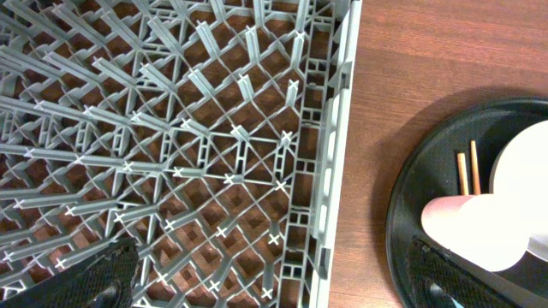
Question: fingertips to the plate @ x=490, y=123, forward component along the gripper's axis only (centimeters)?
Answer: around 28.4 centimeters

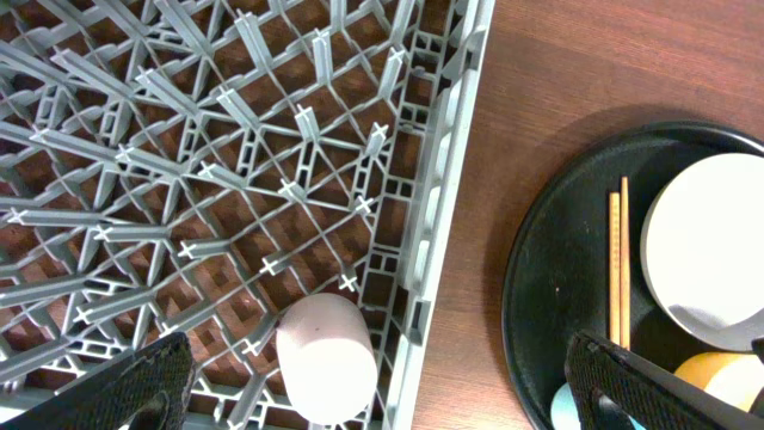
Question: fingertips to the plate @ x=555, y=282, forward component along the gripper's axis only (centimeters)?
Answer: around 23.2 centimeters

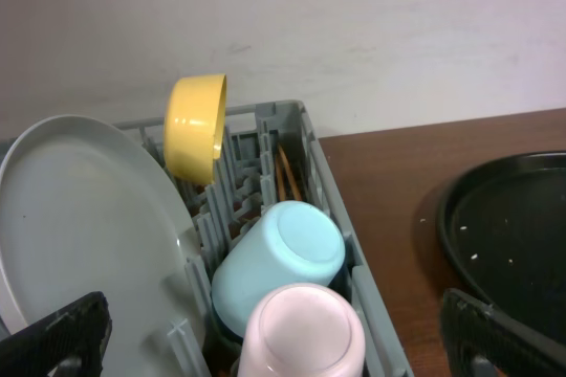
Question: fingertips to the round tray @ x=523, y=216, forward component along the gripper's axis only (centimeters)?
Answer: around 24.2 centimeters

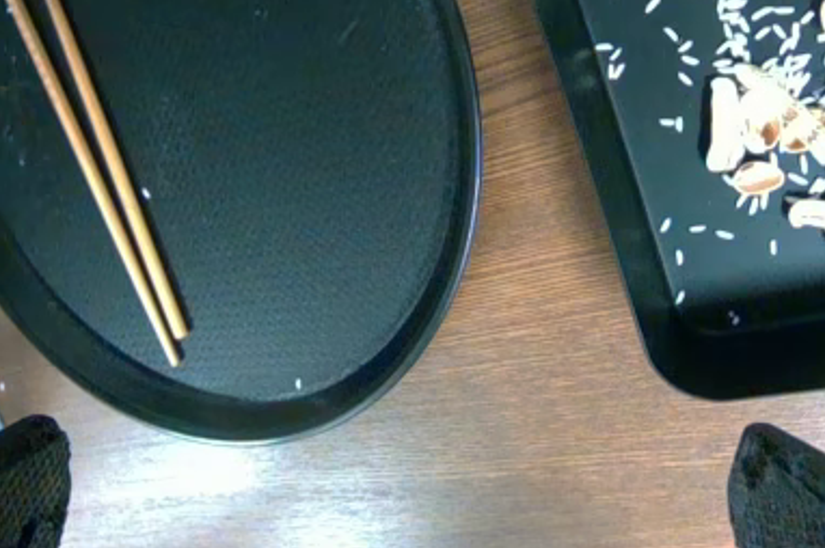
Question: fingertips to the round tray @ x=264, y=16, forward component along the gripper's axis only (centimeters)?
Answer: around 27.4 centimeters

